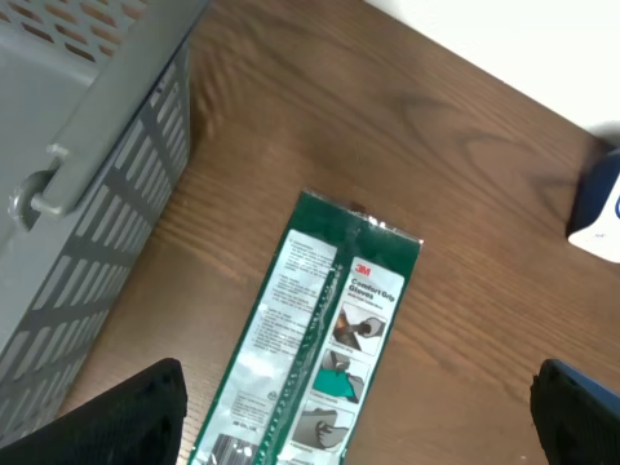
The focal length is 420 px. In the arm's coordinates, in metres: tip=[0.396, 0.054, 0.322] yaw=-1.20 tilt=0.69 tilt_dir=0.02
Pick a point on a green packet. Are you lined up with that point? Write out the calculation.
Green packet: at (299, 376)
Where the gripper would land if it went straight down: (263, 328)
Gap right in the image ≈ 0.034 m
Gap up in the image ≈ -0.044 m
Image right, in the arm's axes = (cos(yaw), sin(yaw)) = (cos(-1.20), sin(-1.20)) = (0.362, -0.932)
Image up, in the arm's axes = (-sin(yaw), cos(yaw)) = (0.932, 0.362)
Move = gap right * image right + gap up * image up = 0.034 * (0.362, -0.932) + (-0.044) * (0.932, 0.362) = (-0.029, -0.048) m
New position = tip + move = (0.396, 0.054) + (-0.029, -0.048) = (0.367, 0.006) m
Length of the move = sqrt((-0.029)^2 + (-0.048)^2) = 0.056 m
Lined up (within 0.02 m)? 0.056 >= 0.02, so no
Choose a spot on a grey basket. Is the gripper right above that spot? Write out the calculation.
Grey basket: at (89, 56)
Where the gripper would land if it went straight down: (263, 328)
Gap right in the image ≈ -0.163 m
Gap up in the image ≈ 0.234 m
Image right, in the arm's axes = (cos(yaw), sin(yaw)) = (cos(-1.20), sin(-1.20)) = (0.362, -0.932)
Image up, in the arm's axes = (-sin(yaw), cos(yaw)) = (0.932, 0.362)
Move = gap right * image right + gap up * image up = -0.163 * (0.362, -0.932) + 0.234 * (0.932, 0.362) = (0.159, 0.237) m
New position = tip + move = (0.396, 0.054) + (0.159, 0.237) = (0.555, 0.291) m
Length of the move = sqrt(0.159^2 + 0.237^2) = 0.285 m
Lined up (within 0.02 m)? 0.285 >= 0.02, so no
